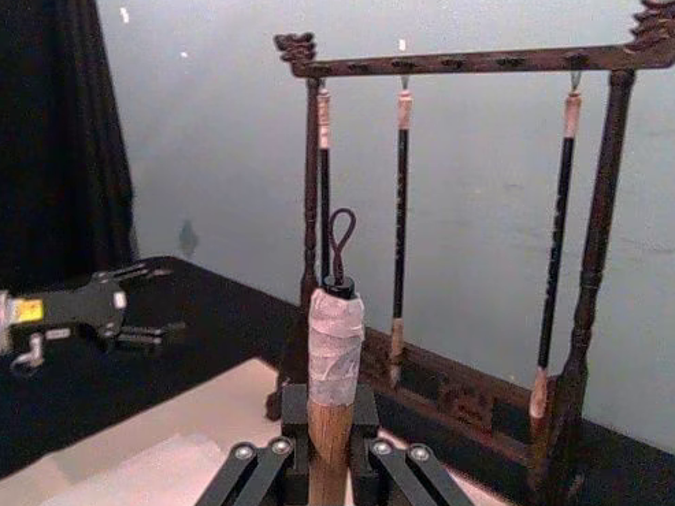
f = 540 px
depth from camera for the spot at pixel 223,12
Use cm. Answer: 76.1 centimeters
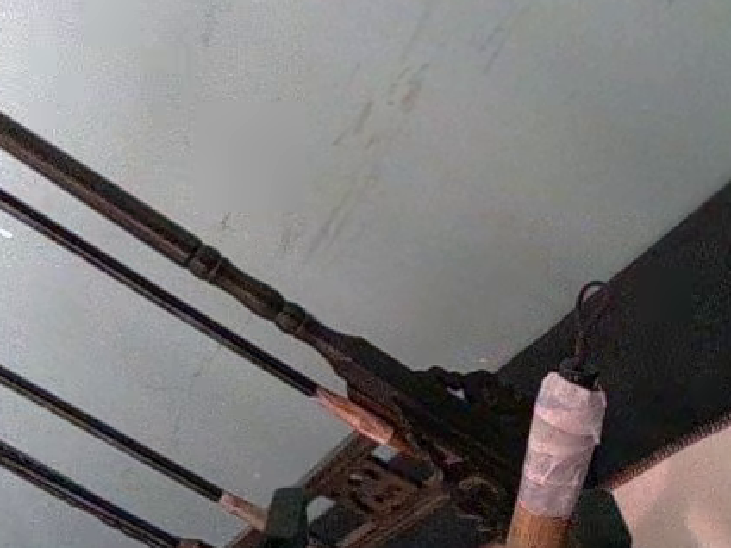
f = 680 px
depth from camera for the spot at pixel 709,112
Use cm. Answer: 34.3 centimeters
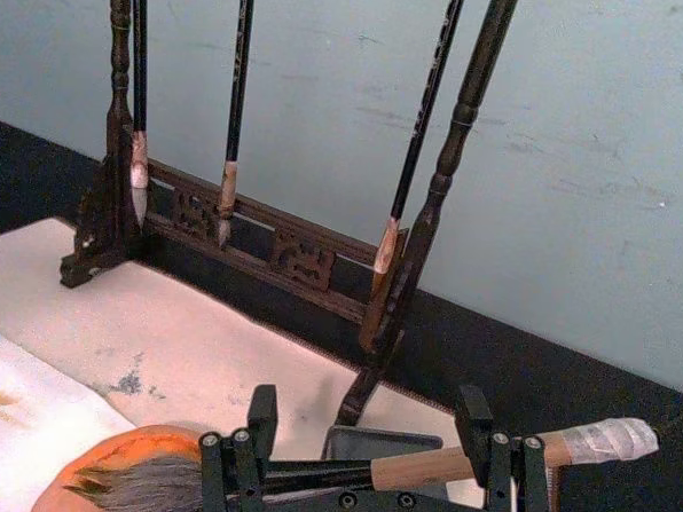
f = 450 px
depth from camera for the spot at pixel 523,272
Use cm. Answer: 42.9 centimeters
